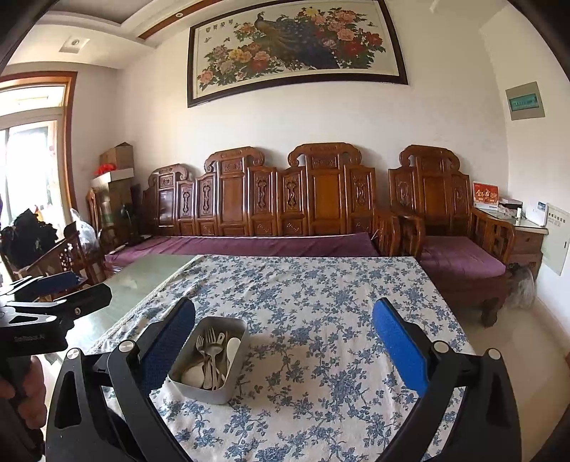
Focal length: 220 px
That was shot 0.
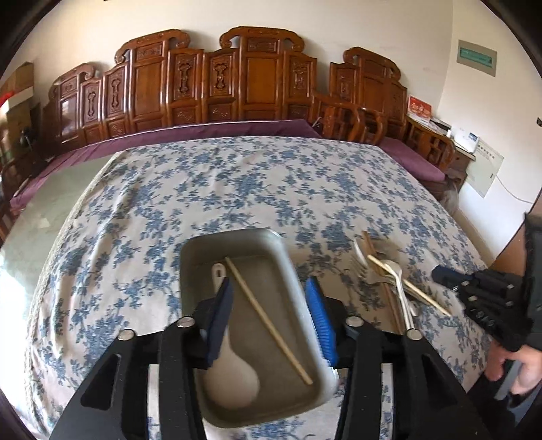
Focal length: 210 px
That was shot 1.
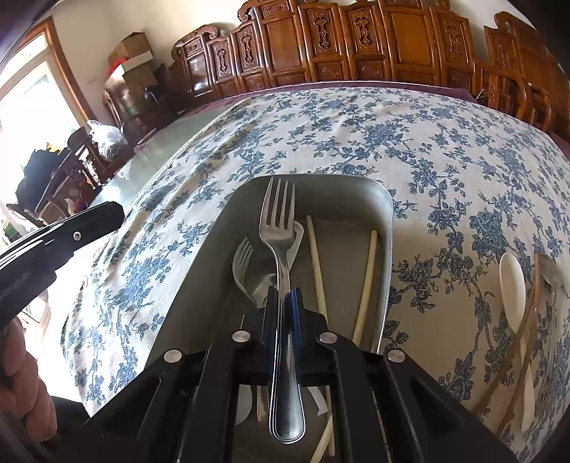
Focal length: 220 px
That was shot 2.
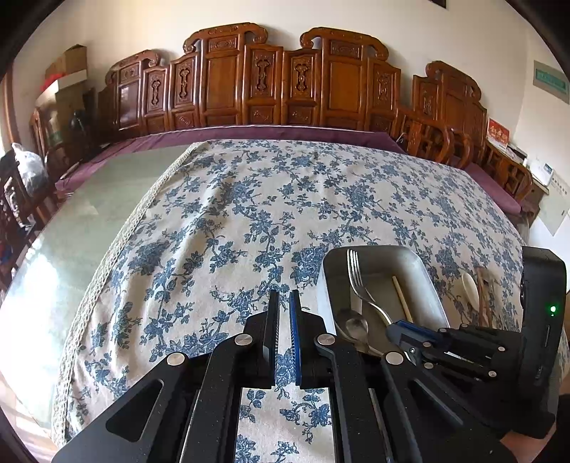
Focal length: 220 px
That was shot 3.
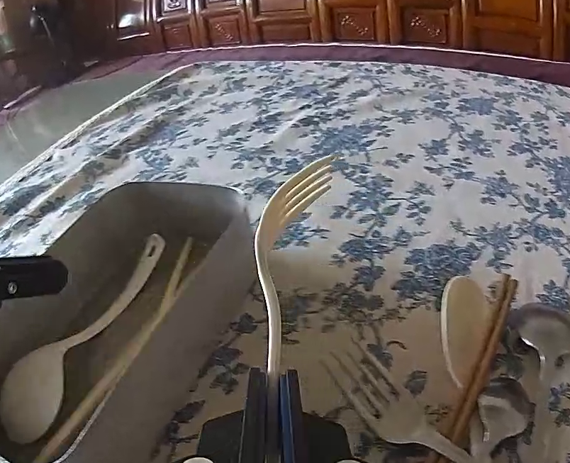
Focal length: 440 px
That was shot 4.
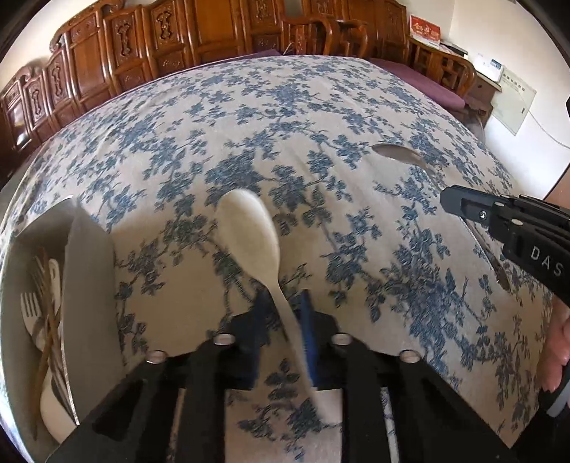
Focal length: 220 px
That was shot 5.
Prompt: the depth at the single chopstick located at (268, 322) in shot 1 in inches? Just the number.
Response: 8.9

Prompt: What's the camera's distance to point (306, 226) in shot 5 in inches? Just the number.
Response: 6.3

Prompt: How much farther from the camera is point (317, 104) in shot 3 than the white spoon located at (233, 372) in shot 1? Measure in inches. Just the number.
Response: 35.0

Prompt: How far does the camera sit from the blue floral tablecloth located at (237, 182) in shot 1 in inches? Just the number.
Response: 16.8

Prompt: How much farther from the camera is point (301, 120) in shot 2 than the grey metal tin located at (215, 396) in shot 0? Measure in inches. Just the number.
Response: 2.7

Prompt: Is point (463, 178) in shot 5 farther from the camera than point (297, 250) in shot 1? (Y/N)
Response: N

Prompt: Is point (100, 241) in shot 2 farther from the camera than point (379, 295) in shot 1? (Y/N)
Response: Y

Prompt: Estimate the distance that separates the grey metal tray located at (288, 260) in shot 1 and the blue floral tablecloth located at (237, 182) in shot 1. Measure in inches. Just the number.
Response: 10.0

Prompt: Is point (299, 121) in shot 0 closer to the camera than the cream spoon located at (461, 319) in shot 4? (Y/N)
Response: N

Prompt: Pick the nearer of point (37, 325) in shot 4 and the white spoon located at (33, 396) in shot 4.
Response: white spoon located at (33, 396) in shot 4

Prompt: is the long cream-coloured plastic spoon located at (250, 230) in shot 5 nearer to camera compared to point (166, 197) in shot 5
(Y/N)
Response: Y

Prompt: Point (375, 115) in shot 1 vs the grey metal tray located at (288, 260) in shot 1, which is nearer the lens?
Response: grey metal tray located at (288, 260) in shot 1

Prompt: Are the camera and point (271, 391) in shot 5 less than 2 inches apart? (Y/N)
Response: N

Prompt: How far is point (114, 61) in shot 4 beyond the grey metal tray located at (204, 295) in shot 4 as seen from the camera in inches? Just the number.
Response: 57.4

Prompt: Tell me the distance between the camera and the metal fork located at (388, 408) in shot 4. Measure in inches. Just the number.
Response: 7.9

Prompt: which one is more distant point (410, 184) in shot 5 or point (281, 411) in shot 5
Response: point (410, 184) in shot 5

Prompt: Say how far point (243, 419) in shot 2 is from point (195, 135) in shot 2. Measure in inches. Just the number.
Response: 22.2

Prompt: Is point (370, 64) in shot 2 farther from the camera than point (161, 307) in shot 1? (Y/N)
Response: Y

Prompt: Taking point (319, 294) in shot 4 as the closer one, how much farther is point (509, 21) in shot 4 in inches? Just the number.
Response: 29.0

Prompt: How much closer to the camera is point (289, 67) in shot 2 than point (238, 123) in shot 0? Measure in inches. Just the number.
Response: 22.2

